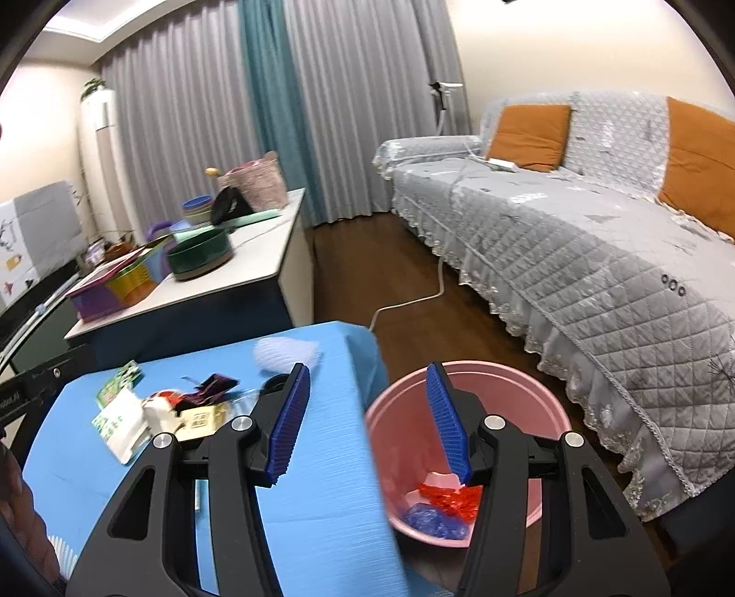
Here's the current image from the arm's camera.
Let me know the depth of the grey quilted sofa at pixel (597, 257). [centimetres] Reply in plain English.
I'd say 36.4 cm.

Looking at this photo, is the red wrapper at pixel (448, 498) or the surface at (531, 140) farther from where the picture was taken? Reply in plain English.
It would be the surface at (531, 140).

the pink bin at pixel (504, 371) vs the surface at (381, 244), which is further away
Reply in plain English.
The more distant is the surface at (381, 244).

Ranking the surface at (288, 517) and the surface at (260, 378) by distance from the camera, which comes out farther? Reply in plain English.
Farther: the surface at (260, 378)

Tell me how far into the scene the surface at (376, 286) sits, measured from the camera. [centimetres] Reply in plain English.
About 122.0 cm.

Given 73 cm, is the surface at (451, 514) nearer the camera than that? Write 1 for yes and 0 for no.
1

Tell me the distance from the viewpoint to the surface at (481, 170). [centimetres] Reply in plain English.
The surface at (481, 170) sits about 107.9 cm away.

